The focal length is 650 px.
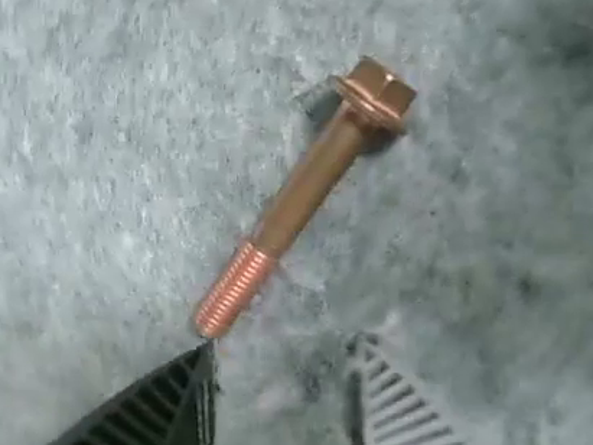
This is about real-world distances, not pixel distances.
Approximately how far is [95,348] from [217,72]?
0.080m

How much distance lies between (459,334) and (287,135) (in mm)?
60

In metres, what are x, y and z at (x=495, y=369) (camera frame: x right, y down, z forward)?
(0.042, 0.031, 0.140)

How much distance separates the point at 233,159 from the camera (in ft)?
0.526

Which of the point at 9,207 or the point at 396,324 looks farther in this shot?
the point at 9,207

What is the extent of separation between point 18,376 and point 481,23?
15.1cm

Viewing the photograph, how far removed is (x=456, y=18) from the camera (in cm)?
14.5

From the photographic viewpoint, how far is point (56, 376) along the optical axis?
0.176 m

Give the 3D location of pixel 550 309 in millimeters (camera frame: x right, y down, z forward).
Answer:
(51, 18, 137)

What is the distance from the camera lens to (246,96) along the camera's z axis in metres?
0.160

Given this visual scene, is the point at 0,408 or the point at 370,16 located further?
the point at 0,408

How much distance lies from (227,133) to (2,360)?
3.73 inches

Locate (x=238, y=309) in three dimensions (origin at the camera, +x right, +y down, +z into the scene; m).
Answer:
(-0.014, 0.021, 0.155)

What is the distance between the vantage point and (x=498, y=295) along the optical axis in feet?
0.459

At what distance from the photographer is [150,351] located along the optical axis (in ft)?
0.546

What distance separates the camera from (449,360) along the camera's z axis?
143 millimetres

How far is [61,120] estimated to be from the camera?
177 millimetres

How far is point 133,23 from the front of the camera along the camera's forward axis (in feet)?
0.560

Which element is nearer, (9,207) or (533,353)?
(533,353)

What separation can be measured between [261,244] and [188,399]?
0.050m

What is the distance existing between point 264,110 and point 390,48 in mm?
32
